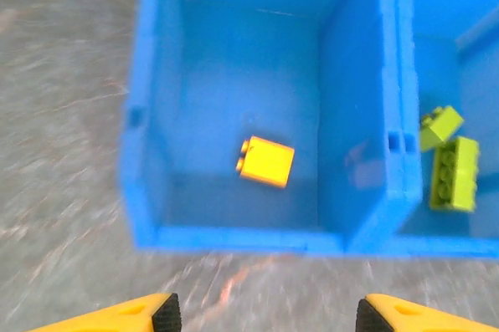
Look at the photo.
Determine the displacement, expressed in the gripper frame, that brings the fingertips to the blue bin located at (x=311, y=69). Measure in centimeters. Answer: The move is 4.0 cm to the right, 3.7 cm up and 25.8 cm forward.
